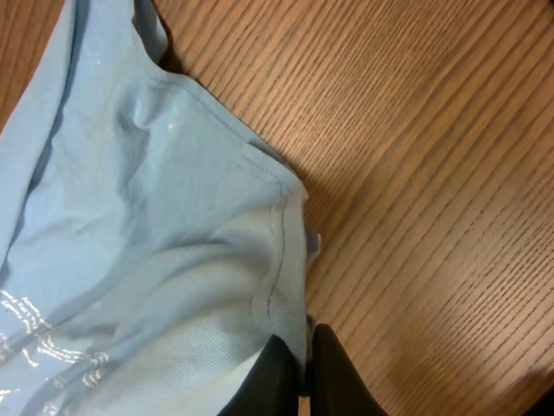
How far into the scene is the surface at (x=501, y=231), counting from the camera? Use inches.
That's 9.5 inches.
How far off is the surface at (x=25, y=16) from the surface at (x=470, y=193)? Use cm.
About 34.0 centimeters, straight-line.
